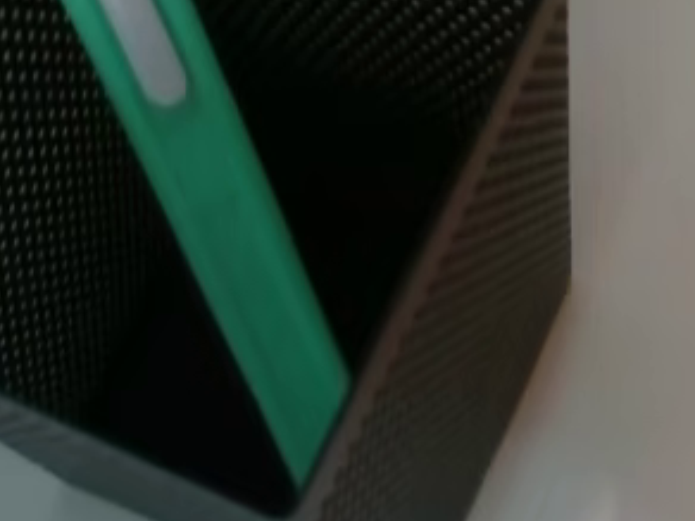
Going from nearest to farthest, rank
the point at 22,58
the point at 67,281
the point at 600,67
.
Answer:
the point at 22,58
the point at 67,281
the point at 600,67

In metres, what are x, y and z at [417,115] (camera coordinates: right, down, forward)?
(0.010, -0.021, 0.215)

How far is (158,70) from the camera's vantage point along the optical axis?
0.182 meters

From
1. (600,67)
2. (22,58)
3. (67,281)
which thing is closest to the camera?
(22,58)

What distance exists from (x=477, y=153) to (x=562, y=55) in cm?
2.9

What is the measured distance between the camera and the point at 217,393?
10.21 inches

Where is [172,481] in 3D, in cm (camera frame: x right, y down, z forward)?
(-1.9, 2.4, 15.6)

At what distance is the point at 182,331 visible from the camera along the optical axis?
0.867ft

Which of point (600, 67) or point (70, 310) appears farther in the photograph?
point (600, 67)

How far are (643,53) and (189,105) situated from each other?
0.380 feet

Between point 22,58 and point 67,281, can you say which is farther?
point 67,281

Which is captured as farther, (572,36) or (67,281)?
(572,36)

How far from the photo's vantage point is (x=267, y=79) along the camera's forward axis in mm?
222

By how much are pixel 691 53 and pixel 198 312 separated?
103 millimetres

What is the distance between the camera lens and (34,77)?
0.656ft

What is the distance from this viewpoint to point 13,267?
8.35 inches

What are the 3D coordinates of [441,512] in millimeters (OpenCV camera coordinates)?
(14, 39, 218)

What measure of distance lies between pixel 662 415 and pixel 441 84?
79 mm

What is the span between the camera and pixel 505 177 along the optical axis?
0.560 feet

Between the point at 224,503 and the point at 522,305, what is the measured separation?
0.264ft

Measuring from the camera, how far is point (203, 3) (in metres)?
0.207

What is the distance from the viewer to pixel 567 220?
22.7 cm
